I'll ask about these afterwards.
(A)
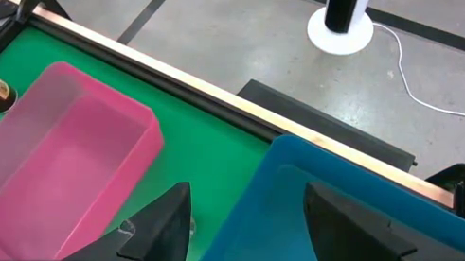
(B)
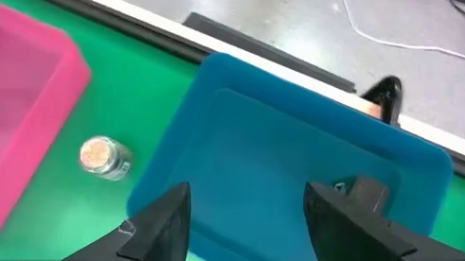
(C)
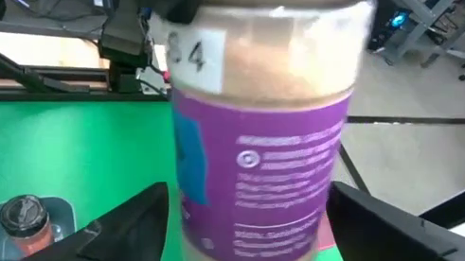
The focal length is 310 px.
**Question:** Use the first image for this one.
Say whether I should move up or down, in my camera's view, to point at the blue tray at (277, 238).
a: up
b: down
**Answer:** b

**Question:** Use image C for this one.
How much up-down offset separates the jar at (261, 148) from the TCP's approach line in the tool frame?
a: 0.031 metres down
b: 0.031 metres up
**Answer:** b

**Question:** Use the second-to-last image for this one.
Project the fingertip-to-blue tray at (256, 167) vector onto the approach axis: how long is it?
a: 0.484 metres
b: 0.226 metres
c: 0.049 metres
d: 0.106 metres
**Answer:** b

